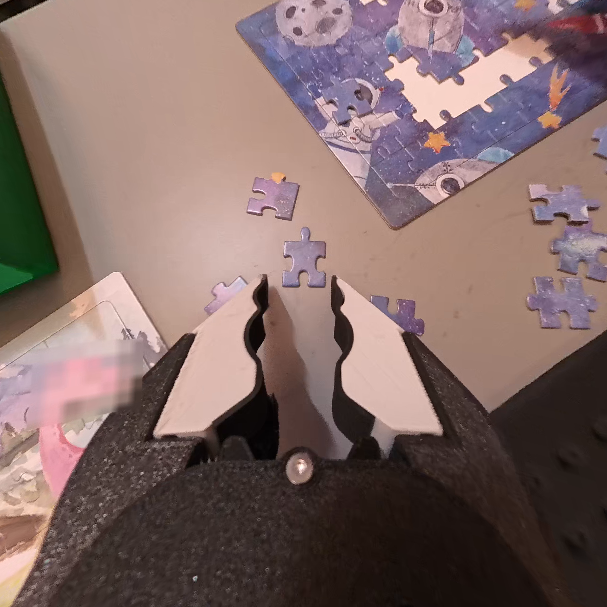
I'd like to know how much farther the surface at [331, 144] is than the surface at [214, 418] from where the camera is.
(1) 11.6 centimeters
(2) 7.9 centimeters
1

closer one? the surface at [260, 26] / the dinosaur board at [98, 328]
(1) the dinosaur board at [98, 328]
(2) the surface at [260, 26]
1

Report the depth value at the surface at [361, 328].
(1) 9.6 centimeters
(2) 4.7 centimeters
1

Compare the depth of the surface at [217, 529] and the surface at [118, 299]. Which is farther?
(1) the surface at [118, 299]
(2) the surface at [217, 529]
1

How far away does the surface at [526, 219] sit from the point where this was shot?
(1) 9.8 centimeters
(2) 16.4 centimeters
2

